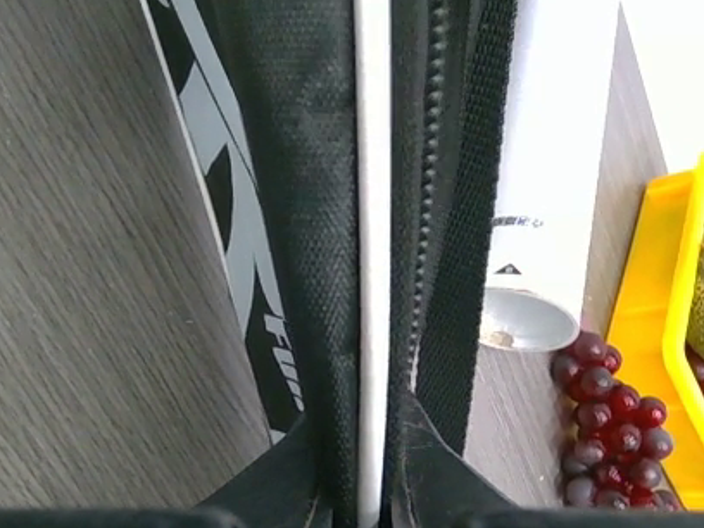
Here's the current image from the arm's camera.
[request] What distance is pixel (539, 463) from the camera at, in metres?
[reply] Approximately 0.402 m
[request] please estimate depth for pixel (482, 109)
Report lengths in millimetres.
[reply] Approximately 110 mm
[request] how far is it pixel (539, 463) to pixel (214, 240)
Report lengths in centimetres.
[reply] Approximately 25.8 cm
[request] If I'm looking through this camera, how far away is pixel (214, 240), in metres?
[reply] Approximately 0.253 m
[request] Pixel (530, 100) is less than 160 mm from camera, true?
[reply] No
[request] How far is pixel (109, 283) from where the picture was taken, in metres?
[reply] Approximately 0.220 m
